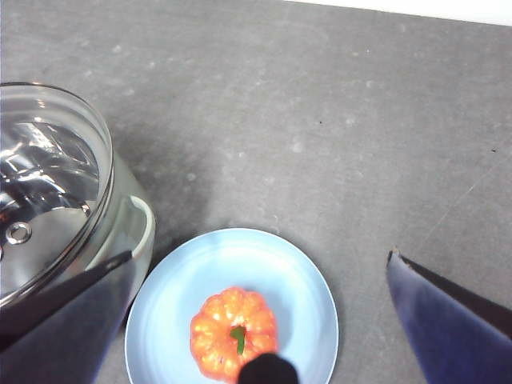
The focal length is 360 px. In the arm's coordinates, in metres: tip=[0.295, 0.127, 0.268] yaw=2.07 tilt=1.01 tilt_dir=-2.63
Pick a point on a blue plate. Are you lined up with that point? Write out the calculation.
Blue plate: at (250, 259)
Going straight down, the gripper lands at: (263, 372)
Error right in the picture: about -0.016 m
Error up in the picture: about 0.116 m
Picture right, in the arm's axes = (cos(yaw), sin(yaw)) = (cos(2.07), sin(2.07)) = (-0.479, 0.878)
Picture up, in the arm's axes = (-sin(yaw), cos(yaw)) = (-0.878, -0.479)
Move = error right * picture right + error up * picture up = -0.016 * (-0.479, 0.878) + 0.116 * (-0.878, -0.479) = (-0.094, -0.070) m
New position = tip + move = (0.295, 0.127) + (-0.094, -0.070) = (0.201, 0.057) m
Length of the move = sqrt((-0.094)^2 + (-0.070)^2) = 0.117 m
Lined up (within 0.02 m)? 0.117 >= 0.02, so no
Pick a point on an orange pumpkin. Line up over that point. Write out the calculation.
Orange pumpkin: at (234, 328)
Going straight down, the gripper lands at: (263, 372)
Error right in the picture: about -0.026 m
Error up in the picture: about 0.030 m
Picture right, in the arm's axes = (cos(yaw), sin(yaw)) = (cos(2.07), sin(2.07)) = (-0.479, 0.878)
Picture up, in the arm's axes = (-sin(yaw), cos(yaw)) = (-0.878, -0.479)
Move = error right * picture right + error up * picture up = -0.026 * (-0.479, 0.878) + 0.030 * (-0.878, -0.479) = (-0.014, -0.037) m
New position = tip + move = (0.295, 0.127) + (-0.014, -0.037) = (0.281, 0.090) m
Length of the move = sqrt((-0.014)^2 + (-0.037)^2) = 0.040 m
Lined up before the move (within 0.02 m)? 0.040 >= 0.02, so no
